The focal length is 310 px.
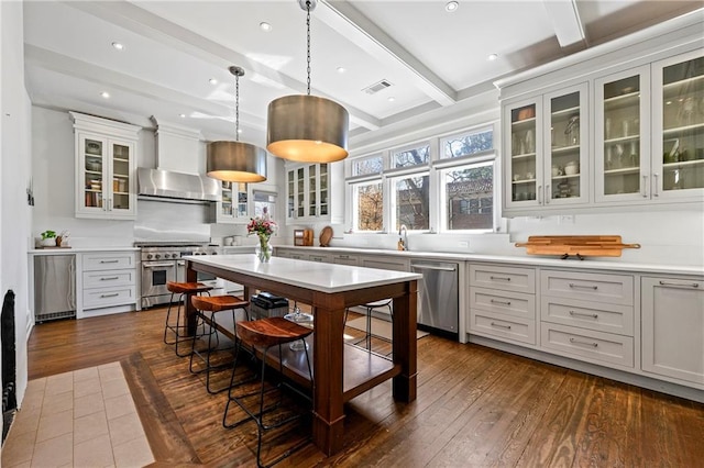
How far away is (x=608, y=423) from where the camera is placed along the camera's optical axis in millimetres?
1938

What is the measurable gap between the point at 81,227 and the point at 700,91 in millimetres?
7146

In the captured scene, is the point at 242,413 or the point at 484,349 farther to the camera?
the point at 484,349

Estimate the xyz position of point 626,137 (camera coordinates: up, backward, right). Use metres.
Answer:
(0.84, -2.68, 2.39)

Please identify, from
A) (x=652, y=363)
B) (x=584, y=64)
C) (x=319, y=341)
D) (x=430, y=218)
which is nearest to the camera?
(x=319, y=341)

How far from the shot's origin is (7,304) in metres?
1.91

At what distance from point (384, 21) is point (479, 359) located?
3183 millimetres

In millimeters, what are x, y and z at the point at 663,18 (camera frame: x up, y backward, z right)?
(1795, -2557, 2590)

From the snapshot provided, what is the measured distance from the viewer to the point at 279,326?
2.02 m

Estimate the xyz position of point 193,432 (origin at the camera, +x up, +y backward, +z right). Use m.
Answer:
(-1.19, -1.85, -0.95)

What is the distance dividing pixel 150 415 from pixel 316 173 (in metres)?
4.62

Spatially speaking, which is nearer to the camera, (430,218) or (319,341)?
(319,341)

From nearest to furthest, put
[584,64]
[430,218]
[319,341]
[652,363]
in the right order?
[319,341]
[652,363]
[584,64]
[430,218]

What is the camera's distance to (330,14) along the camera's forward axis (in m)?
2.38

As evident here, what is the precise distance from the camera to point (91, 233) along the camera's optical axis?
466cm

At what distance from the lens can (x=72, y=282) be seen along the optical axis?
4098 mm

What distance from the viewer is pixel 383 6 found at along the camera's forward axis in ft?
8.11

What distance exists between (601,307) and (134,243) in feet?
19.8

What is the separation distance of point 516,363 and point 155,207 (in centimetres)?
566

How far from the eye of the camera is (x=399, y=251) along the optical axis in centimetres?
463

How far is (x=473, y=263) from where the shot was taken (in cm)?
332

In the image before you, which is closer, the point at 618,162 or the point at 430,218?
the point at 618,162

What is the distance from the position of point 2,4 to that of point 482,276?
4051 millimetres
